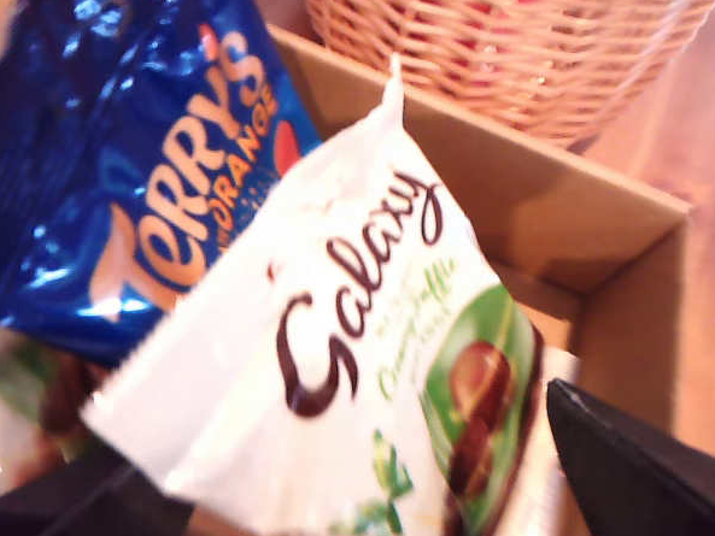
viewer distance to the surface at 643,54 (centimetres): 20.7
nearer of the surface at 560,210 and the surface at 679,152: surface at 560,210
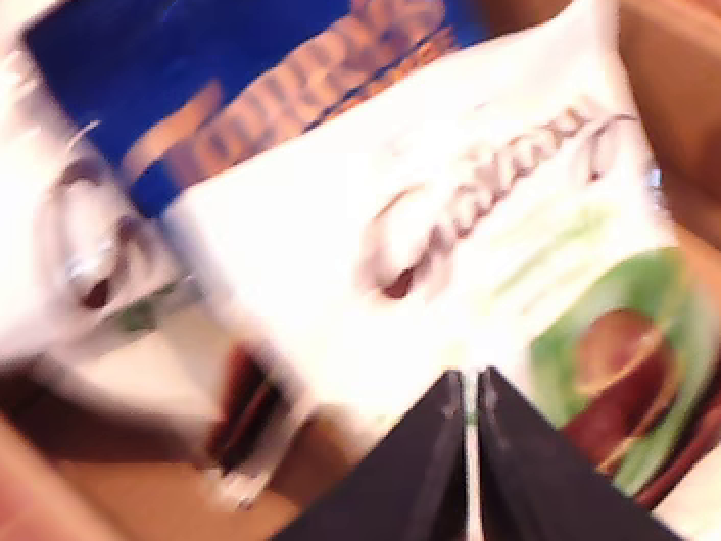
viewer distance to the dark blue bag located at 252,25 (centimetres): 20.7
